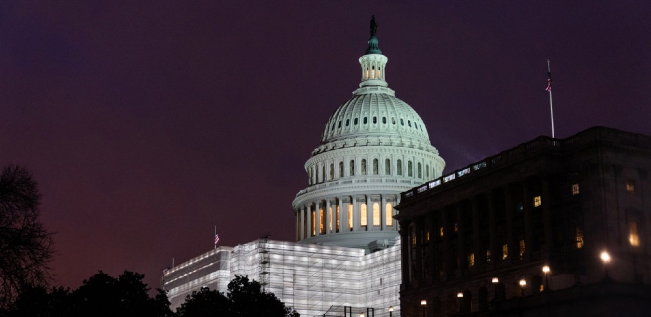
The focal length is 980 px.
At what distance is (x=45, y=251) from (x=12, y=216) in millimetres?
2131

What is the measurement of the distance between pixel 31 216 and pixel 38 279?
2.50m

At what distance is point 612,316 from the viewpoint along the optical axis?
216 feet

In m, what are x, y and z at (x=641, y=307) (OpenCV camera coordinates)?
(21.17, 10.00, 65.94)

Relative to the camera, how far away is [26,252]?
3425cm

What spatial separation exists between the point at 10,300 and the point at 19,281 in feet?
2.20

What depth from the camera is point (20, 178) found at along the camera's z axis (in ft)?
115

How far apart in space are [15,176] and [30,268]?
12.2ft

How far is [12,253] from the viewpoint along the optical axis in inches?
1350

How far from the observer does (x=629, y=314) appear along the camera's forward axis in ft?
216

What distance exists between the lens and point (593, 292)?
66.3 m

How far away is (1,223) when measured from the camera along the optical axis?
114ft

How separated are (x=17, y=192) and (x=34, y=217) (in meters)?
1.51

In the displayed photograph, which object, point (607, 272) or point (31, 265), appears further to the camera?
point (607, 272)

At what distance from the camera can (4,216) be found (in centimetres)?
3497

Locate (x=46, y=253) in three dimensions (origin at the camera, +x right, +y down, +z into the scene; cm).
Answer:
(-960, 326, 3391)

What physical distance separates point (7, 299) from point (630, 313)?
149ft

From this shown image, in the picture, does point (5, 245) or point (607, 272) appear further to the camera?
point (607, 272)

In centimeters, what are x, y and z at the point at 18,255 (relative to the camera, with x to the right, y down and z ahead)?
(-1059, 335, 3400)

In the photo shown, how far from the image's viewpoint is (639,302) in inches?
2611
